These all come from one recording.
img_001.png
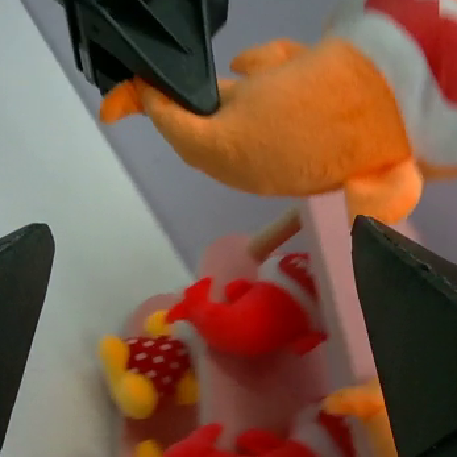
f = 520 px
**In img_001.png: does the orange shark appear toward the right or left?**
Right

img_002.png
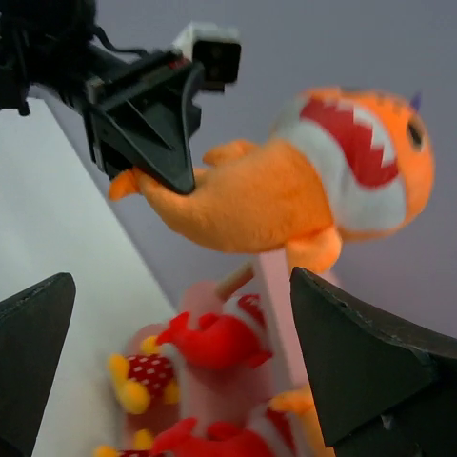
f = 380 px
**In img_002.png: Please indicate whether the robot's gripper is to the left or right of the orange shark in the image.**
Left

